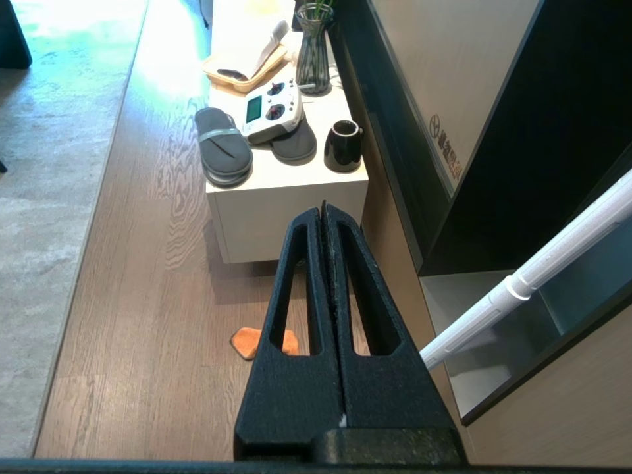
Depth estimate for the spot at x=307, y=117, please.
Roughly 111.2 centimetres

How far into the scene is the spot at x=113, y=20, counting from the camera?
Roughly 221.9 centimetres

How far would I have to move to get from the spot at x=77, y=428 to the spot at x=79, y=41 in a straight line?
Roughly 194.9 centimetres

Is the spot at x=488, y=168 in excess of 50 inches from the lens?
No

